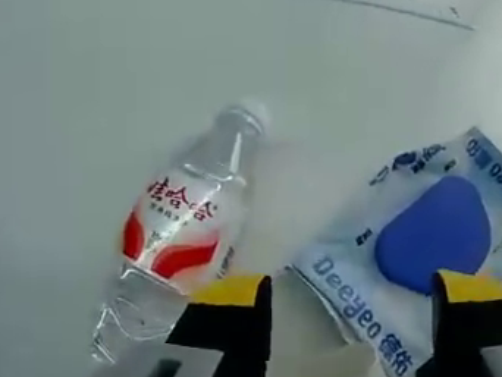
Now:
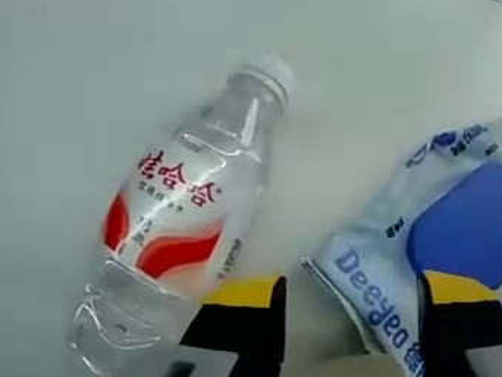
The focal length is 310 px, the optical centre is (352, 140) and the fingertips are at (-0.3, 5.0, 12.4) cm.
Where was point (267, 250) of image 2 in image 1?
[254, 257]
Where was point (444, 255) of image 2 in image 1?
[410, 259]
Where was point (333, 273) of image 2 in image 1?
[312, 275]
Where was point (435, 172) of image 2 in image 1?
[398, 188]
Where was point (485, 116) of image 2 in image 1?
[444, 135]
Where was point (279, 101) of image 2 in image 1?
[259, 134]
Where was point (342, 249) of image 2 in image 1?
[317, 256]
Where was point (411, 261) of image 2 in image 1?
[380, 265]
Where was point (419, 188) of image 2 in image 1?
[383, 202]
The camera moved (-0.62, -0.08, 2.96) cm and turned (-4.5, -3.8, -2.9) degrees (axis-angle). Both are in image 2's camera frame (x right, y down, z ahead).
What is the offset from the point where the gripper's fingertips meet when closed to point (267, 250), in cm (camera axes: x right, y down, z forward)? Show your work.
Match in image 1: (254, 257)
Lens distortion: too large to triangulate
Depth by eye ≈ 14.5 cm
Right of the camera ≈ -4.2 cm
Down from the camera ≈ 5.5 cm
From the fingertips = (right, down, depth) - fingertips = (-4.2, 5.5, 14.5) - (-0.3, 5.0, 12.4) = (-3.9, 0.5, 2.1) cm
Would closing now pinch that exact spot? no
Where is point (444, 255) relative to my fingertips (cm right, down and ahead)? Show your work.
Match in image 1: (410, 259)
Lens distortion: too large to triangulate
Depth by eye ≈ 16.2 cm
Right of the camera ≈ 5.2 cm
Down from the camera ≈ 6.6 cm
From the fingertips = (right, down, depth) - fingertips = (5.2, 6.6, 16.2) - (-0.3, 5.0, 12.4) = (5.5, 1.6, 3.8) cm
Would closing now pinch that exact spot? no
